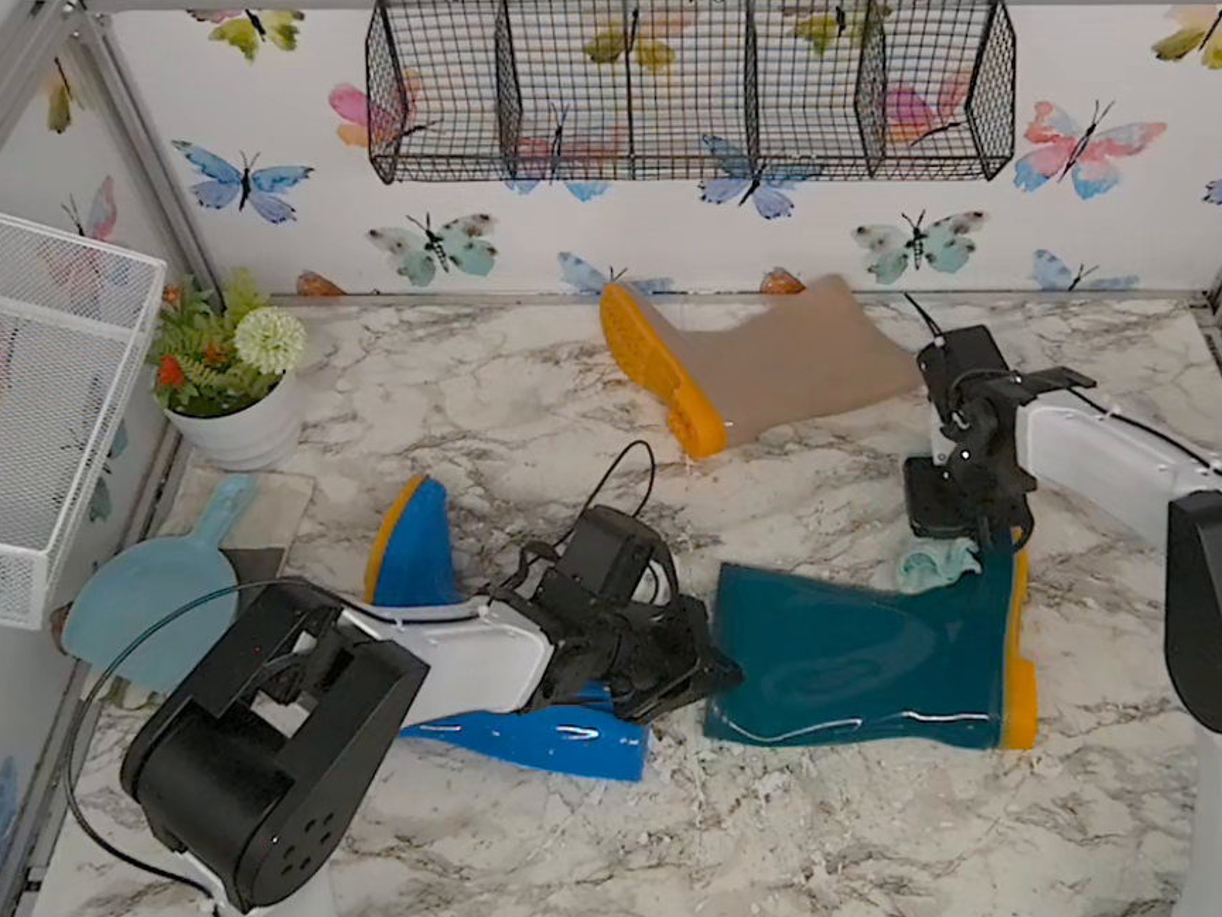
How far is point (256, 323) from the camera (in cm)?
98.0
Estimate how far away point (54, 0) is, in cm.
91.9
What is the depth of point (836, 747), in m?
0.896
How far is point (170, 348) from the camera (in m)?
0.964
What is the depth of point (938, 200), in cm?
117.6
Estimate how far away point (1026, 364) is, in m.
1.178
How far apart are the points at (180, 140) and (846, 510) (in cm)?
78.4
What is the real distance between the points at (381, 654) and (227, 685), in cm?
7.3
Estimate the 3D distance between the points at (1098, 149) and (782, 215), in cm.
33.8
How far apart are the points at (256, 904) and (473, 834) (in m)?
0.408
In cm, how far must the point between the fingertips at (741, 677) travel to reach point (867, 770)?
12.8
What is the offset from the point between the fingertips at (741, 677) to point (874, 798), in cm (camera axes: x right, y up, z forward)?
10.7, -9.2, -3.2
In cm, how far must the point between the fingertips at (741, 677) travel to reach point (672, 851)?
14.9
